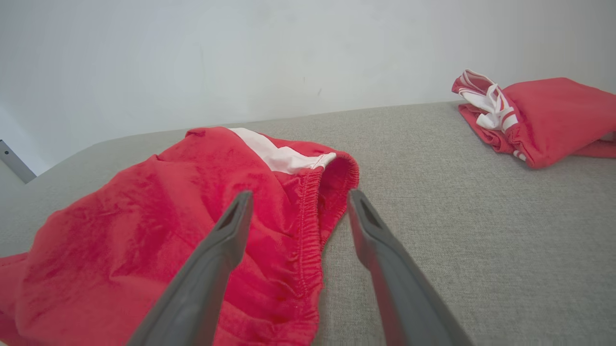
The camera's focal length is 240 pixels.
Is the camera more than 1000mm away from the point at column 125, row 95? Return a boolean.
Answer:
False
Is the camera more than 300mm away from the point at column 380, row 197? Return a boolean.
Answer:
False
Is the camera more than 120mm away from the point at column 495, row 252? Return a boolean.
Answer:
True
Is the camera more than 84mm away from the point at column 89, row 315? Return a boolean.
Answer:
True
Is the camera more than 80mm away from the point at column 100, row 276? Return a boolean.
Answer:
True
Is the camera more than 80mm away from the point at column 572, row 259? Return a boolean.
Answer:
True
